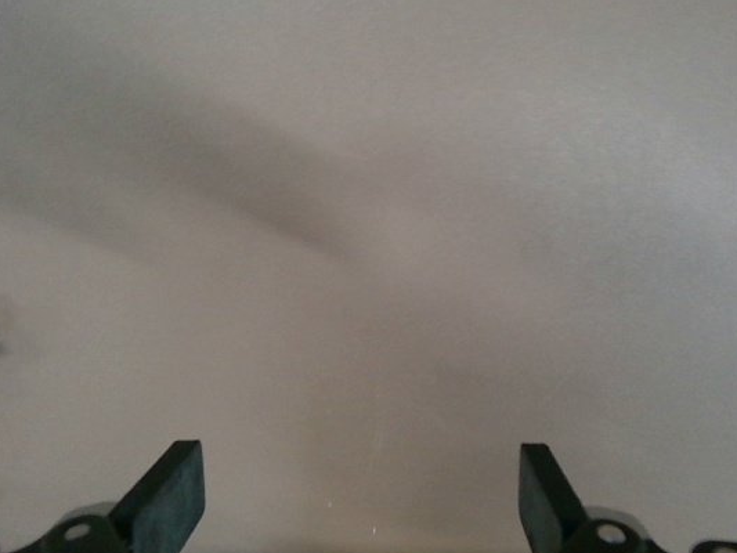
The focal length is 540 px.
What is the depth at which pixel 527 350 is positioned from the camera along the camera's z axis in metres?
0.291

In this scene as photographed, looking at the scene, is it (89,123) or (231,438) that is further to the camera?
(231,438)

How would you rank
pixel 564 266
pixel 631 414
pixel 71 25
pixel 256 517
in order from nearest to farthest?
1. pixel 71 25
2. pixel 564 266
3. pixel 631 414
4. pixel 256 517

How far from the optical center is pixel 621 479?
12.94 inches

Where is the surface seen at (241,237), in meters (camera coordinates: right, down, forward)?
(-0.062, -0.019, 0.266)

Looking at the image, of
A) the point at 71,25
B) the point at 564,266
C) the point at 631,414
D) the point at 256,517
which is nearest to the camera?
the point at 71,25

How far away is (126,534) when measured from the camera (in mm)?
115

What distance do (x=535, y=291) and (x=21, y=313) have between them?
0.874ft

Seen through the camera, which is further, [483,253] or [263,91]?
[483,253]

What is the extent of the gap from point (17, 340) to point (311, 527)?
0.664ft

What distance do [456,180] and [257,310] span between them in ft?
0.398

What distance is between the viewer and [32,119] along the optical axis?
0.244m

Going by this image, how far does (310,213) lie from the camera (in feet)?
0.855

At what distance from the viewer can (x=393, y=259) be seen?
270 millimetres

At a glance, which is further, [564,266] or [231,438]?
[231,438]

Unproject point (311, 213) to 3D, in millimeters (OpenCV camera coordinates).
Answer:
(-27, -30, 261)

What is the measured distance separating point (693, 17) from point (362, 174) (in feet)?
0.527

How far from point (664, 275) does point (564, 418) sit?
0.100 metres

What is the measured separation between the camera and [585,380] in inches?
11.79

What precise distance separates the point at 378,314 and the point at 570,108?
13.7 cm

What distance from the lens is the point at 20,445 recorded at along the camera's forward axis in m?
0.316

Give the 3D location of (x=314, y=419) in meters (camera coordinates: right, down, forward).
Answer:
(-0.031, 0.082, 0.310)

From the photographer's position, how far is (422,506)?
33.7cm
